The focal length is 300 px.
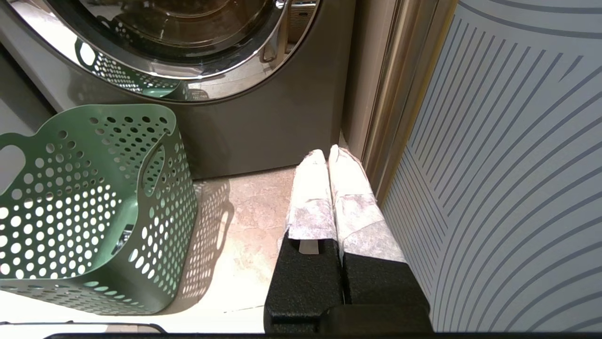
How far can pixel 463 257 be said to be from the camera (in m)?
0.309

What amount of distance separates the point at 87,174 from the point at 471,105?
0.801 meters

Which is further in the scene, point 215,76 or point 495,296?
point 215,76

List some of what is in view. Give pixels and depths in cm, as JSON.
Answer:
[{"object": "striped panel", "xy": [508, 165], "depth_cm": 23.7}]

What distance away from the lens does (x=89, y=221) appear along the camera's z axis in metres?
0.720

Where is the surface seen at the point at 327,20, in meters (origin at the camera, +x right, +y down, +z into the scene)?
(0.046, -0.301, 0.603)

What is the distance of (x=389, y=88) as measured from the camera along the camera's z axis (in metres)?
0.377

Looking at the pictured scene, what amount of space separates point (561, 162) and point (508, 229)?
0.241 feet

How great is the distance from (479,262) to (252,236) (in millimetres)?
601

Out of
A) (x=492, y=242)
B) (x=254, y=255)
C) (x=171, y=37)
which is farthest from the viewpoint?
(x=254, y=255)

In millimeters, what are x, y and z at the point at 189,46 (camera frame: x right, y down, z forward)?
(-237, -256, 621)

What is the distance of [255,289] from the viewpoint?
0.704 metres

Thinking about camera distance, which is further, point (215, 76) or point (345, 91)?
point (345, 91)

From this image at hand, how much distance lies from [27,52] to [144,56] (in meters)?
0.208

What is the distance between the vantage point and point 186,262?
0.751m

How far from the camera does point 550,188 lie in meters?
0.206

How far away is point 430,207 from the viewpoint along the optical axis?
364 millimetres

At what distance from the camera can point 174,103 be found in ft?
2.216
